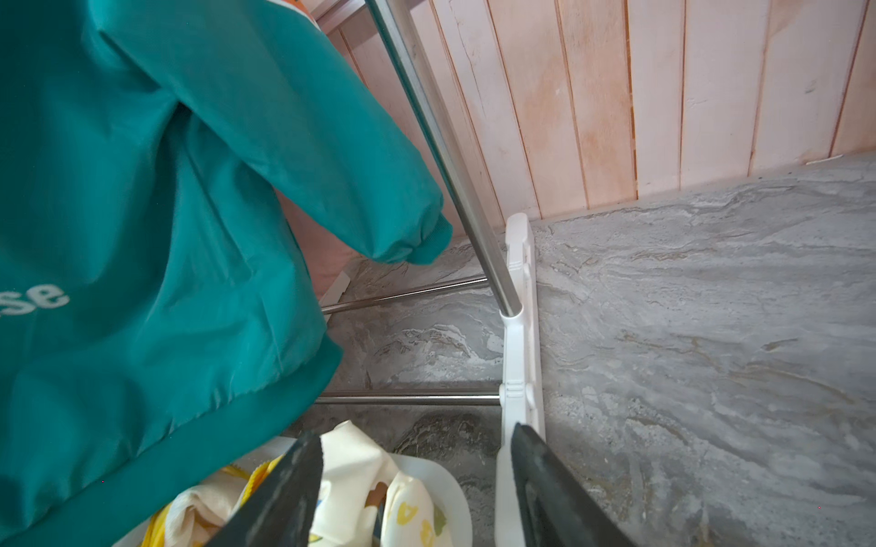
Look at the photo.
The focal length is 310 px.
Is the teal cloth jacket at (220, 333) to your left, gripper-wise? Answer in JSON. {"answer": true}
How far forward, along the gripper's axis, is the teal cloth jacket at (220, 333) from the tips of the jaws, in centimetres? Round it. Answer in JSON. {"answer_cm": 11}
